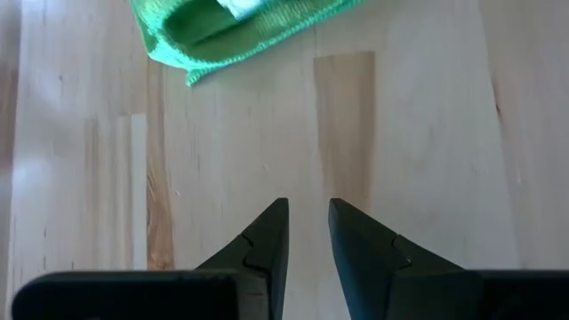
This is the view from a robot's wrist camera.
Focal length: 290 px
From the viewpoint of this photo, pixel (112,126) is 0.161 meters away.
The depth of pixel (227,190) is 0.146 meters.
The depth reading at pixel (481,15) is 0.136 meters.
